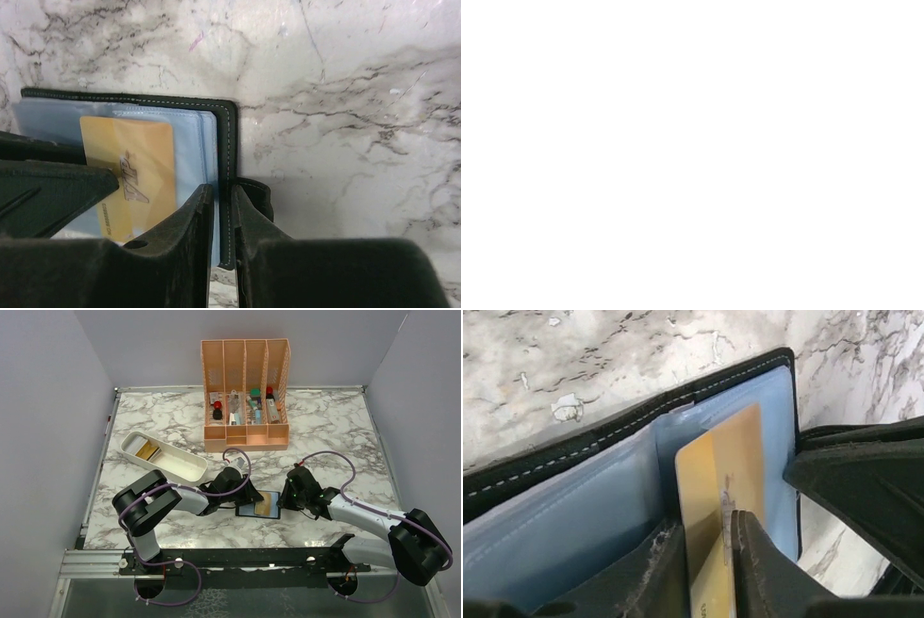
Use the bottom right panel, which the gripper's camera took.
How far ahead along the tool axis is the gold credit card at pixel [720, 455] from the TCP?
1.8 cm
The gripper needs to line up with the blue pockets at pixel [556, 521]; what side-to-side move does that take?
3.7 cm left
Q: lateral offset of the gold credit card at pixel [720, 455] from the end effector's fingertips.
0.3 cm right
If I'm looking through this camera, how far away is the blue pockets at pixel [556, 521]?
11.5 cm
